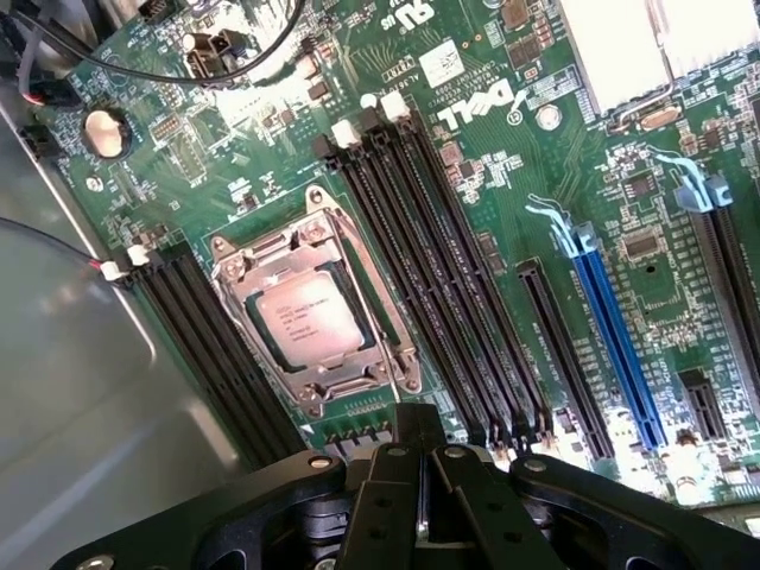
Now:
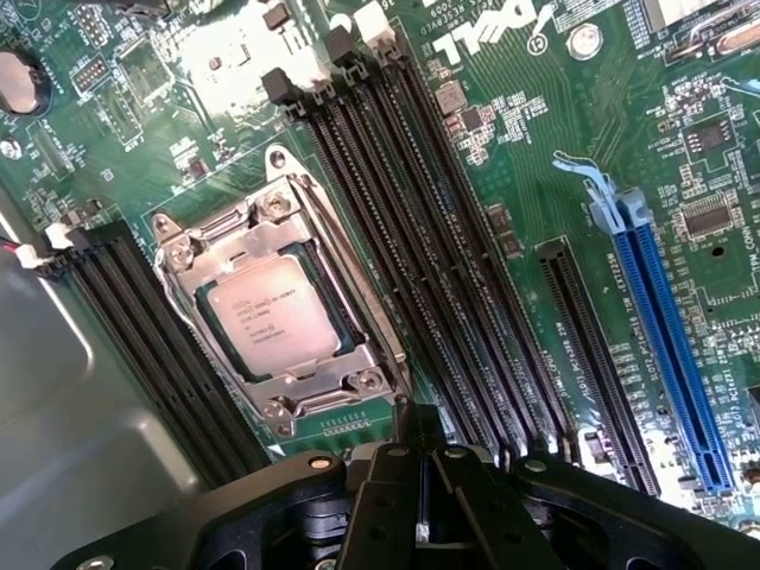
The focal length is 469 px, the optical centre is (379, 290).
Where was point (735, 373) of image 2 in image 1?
[668, 361]
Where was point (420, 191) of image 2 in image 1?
[428, 223]
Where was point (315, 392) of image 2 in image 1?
[341, 379]
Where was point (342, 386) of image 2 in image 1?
[364, 374]
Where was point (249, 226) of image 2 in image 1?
[292, 248]
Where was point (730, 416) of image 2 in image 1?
[666, 394]
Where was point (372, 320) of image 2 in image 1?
[389, 321]
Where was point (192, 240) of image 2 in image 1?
[245, 258]
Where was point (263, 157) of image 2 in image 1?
[303, 194]
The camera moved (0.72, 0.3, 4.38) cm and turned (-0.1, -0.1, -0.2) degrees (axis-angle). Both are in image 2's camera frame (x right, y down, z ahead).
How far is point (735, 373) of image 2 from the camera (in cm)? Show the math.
Same point in image 1: (668, 361)
Lens distortion: small
Without the rotation = (668, 361) rotated by (0.1, 0.1, 0.2) degrees = (669, 361)
Parallax in x = 669 - 735 = -66 px
Pixels from centre = 669 - 379 = 290 px
Depth = (focal length × move right - pixels from centre × move ahead) / parallax = (469 × 0.72 - 290 × 4.38) / (-66) = (337.68 - 1270.2) / (-66) = -932.52 / (-66) = 14.1 cm
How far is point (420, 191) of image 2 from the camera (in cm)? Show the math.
Same point in image 1: (428, 223)
Lens distortion: small
Without the rotation = (428, 223) rotated by (0.1, 0.1, 0.2) degrees = (429, 222)
Parallax in y = 222 - 191 = 31 px
Pixels from centre = 222 - 290 = -68 px
Depth = (focal length × move down - pixels from centre × move ahead) / parallax = (469 × 0.3 - (-68) × 4.38) / 31 = (140.7 - (-297.84)) / 31 = 438.54 / 31 = 14.1 cm
